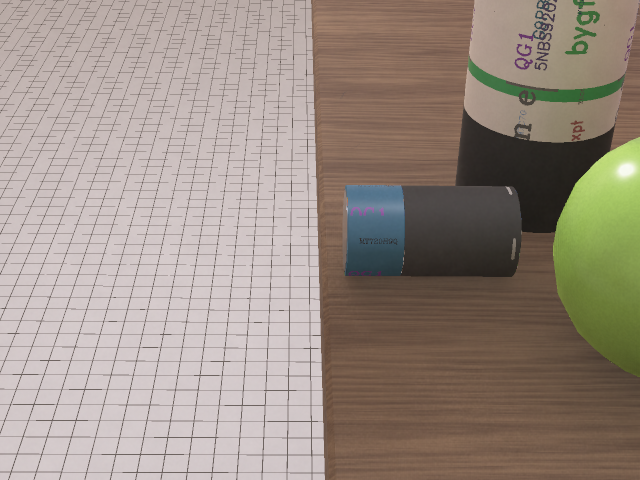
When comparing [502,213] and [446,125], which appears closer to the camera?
[502,213]

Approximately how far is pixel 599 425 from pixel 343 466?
0.262 feet

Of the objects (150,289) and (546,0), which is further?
(150,289)

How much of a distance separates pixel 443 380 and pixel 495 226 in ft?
0.20

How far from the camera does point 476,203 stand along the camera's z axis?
0.35 meters

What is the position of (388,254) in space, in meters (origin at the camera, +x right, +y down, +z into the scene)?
(0.024, 0.005, 0.345)

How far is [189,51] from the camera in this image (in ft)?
9.74

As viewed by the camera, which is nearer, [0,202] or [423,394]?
[423,394]

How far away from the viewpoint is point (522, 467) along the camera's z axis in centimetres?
28.2

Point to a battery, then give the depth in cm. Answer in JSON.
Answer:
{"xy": [431, 231], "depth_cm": 34.3}

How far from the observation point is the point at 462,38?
1.880 ft

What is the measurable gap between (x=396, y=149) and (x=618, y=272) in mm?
184

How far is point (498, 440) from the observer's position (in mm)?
292

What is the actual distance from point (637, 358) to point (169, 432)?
1362 mm

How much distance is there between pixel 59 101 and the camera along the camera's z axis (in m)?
2.64

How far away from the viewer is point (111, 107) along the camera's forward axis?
8.592 ft

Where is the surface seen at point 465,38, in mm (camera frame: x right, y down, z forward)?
(84, -117, 573)

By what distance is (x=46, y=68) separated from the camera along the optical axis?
2833 millimetres
